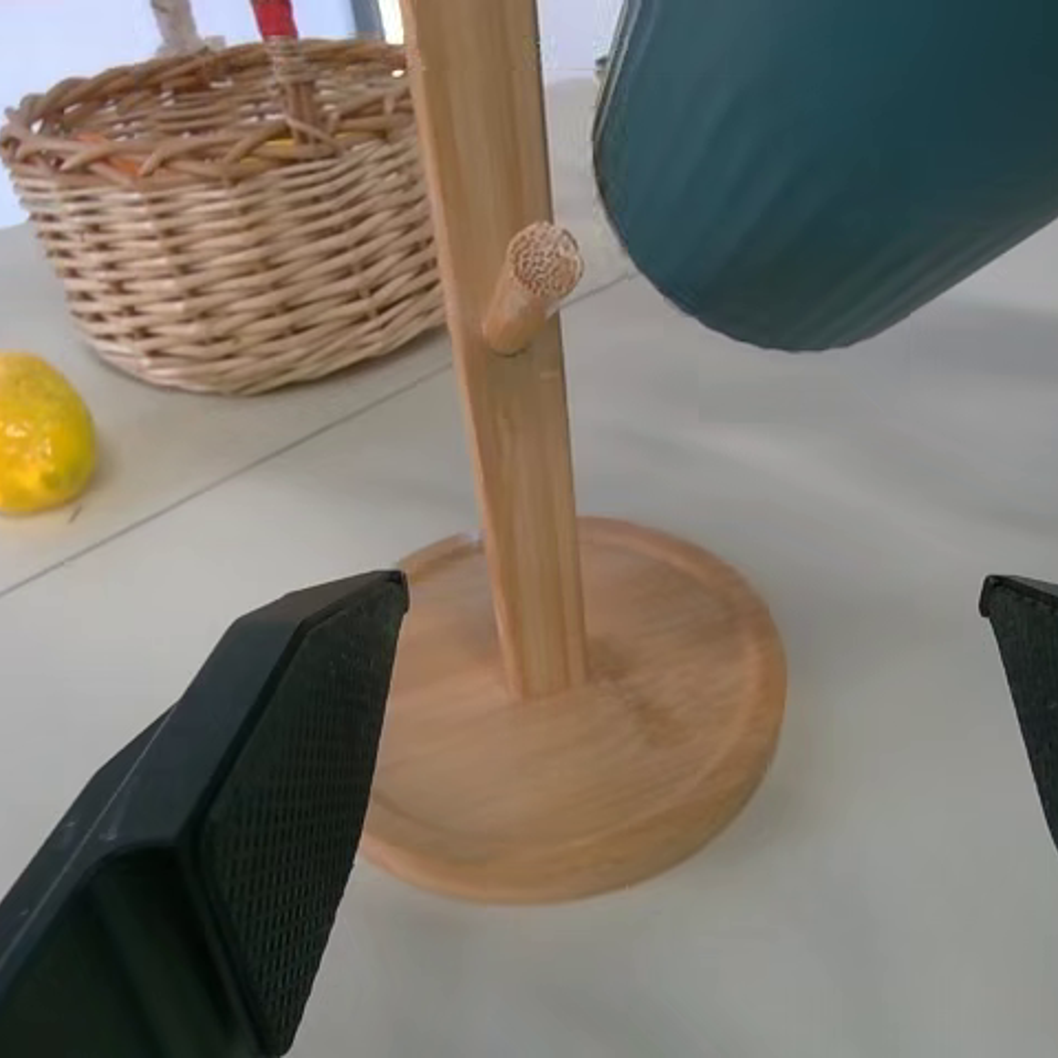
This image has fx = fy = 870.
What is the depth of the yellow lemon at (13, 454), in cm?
32.0
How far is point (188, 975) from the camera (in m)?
0.060
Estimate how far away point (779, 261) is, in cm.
12.4
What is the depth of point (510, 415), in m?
0.176
